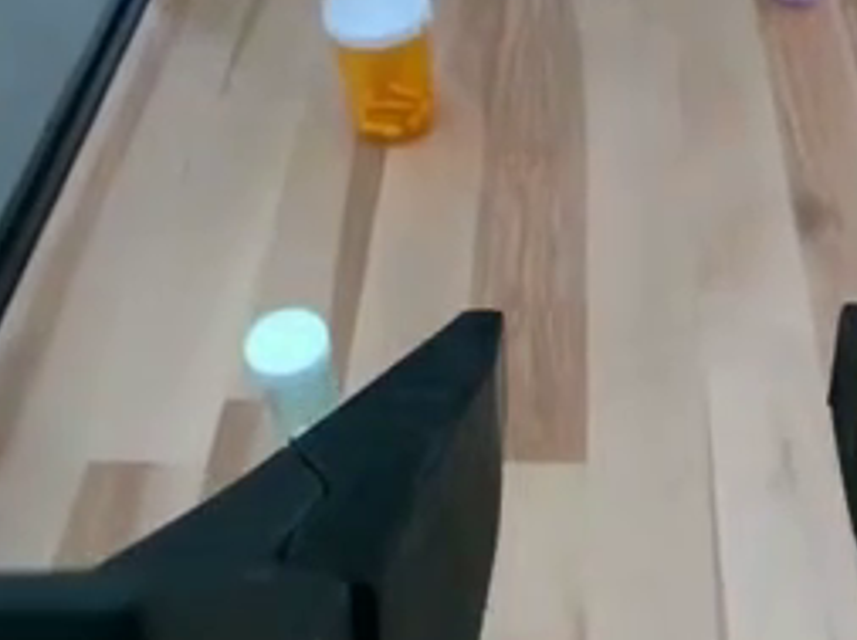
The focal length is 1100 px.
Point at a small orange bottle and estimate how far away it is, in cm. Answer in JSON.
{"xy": [377, 8], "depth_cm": 46.3}
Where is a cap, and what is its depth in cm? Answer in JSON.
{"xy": [289, 336], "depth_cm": 34.8}
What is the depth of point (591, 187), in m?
0.478
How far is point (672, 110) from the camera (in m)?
0.513
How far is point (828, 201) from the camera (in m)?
0.468
